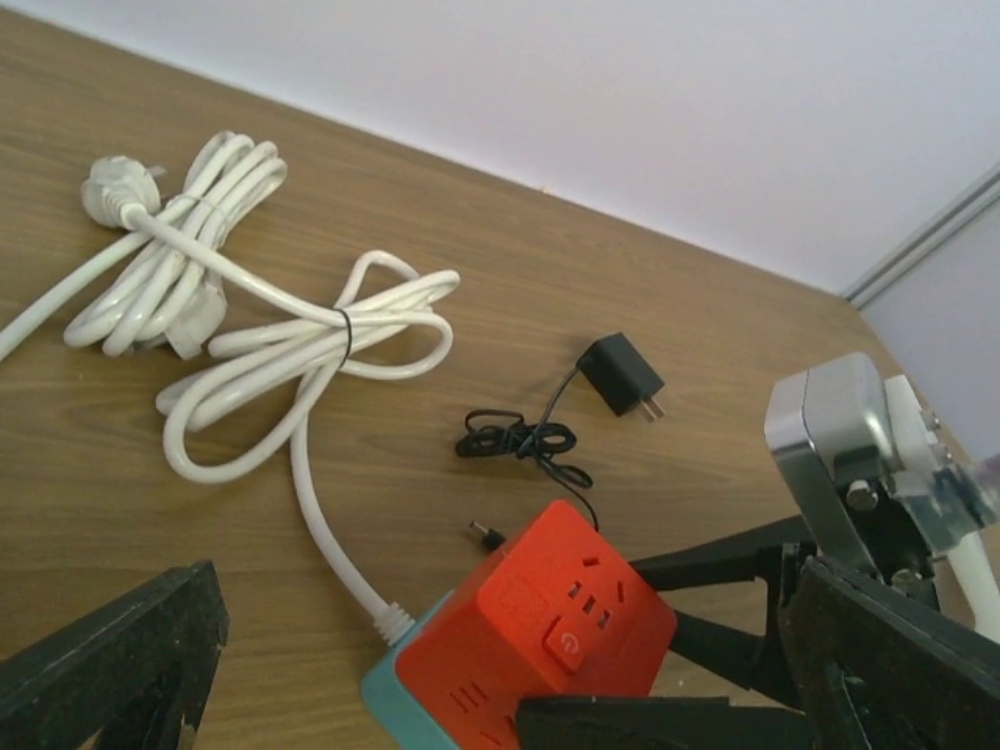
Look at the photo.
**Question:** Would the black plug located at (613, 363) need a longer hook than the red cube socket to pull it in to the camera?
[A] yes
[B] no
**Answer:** [A] yes

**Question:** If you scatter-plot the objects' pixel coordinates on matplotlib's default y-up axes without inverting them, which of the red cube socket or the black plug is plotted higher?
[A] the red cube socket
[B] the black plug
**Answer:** [A] the red cube socket

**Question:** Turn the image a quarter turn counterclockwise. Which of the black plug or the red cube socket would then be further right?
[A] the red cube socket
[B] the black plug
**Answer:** [A] the red cube socket

